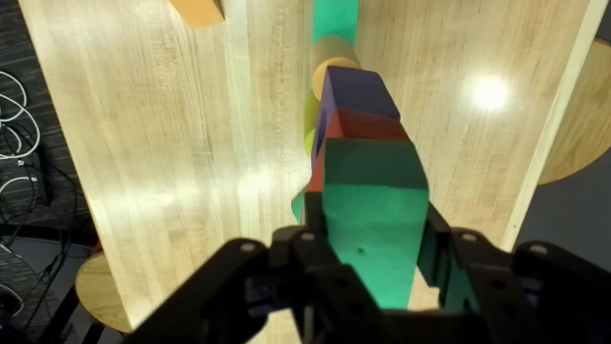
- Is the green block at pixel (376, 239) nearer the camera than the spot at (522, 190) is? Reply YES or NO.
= YES
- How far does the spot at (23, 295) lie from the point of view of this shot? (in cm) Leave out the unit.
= 183
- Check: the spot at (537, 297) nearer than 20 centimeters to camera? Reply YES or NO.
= YES
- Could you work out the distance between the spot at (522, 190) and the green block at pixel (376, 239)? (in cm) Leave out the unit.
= 46
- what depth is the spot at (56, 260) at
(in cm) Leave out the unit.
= 154
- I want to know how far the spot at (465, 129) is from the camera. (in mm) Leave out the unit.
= 477
